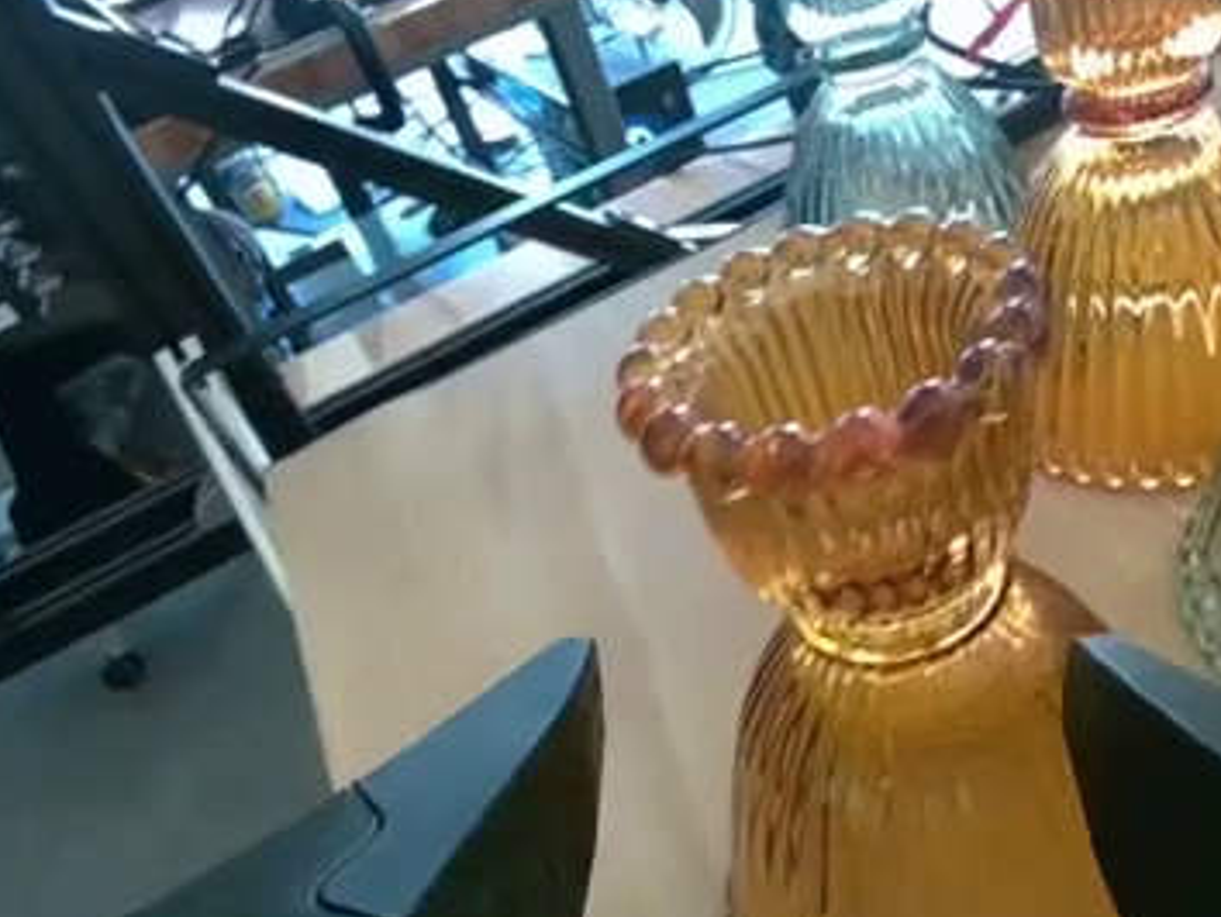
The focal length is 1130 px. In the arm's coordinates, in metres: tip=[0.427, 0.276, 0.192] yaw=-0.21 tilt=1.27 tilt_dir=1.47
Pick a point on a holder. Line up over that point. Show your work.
Holder: at (829, 770)
Where the gripper would land: (860, 699)
Gap right in the picture ≈ -0.006 m
Gap up in the picture ≈ 0.002 m
Picture right, in the arm's axes = (cos(yaw), sin(yaw)) = (cos(-0.21), sin(-0.21)) = (0.978, -0.208)
Picture up, in the arm's axes = (-sin(yaw), cos(yaw)) = (0.208, 0.978)
Move = gap right × picture right + gap up × picture up = -0.006 × (0.978, -0.208) + 0.002 × (0.208, 0.978) = (-0.005, 0.003) m
Target = tip + move = (0.427, 0.276) + (-0.005, 0.003) = (0.422, 0.279) m
Distance to move = √((-0.005)² + 0.003²) = 0.006 m
Lined up before moving (within 0.02 m)? 0.006 < 0.02, so yes
